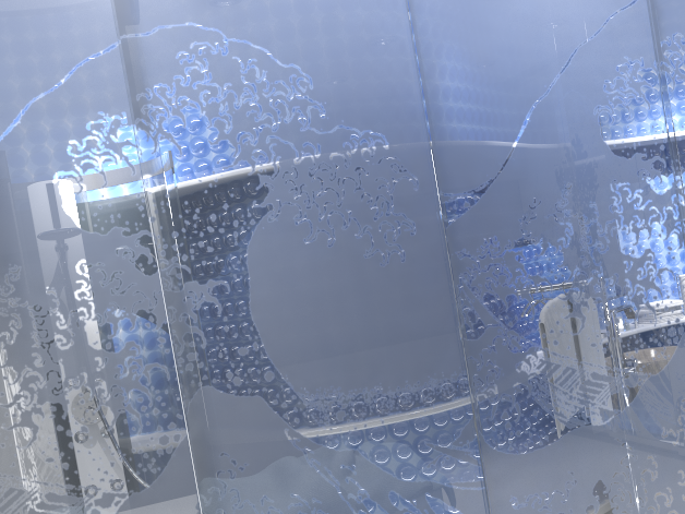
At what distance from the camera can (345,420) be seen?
3.55 meters

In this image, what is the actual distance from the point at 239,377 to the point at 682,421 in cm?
186

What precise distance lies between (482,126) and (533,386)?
1037mm

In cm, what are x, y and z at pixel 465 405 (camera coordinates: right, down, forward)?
(47, 57, 369)

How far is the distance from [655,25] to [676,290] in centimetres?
110

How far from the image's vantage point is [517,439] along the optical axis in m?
3.71

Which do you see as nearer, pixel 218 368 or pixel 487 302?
pixel 218 368

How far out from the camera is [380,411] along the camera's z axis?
3590mm

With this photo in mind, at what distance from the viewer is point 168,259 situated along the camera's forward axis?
134 inches

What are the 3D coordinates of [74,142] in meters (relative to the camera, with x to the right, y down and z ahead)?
(-0.91, -0.39, 3.37)

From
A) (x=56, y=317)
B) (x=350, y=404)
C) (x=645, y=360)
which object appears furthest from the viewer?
(x=645, y=360)

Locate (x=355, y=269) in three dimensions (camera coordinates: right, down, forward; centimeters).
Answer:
(5, 5, 359)

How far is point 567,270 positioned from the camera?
3.81m

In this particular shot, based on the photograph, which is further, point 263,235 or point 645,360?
point 645,360

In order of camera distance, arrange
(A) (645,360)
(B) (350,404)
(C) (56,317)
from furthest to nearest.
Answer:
(A) (645,360), (B) (350,404), (C) (56,317)

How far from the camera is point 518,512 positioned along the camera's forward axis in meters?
3.70

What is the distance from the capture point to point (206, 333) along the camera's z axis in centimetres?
343

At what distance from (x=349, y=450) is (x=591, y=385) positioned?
40.5 inches

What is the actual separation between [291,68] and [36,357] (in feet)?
4.43

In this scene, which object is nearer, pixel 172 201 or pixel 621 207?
pixel 172 201

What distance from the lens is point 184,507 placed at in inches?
134

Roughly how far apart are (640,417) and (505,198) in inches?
42.0

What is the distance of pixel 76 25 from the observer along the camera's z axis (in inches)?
133
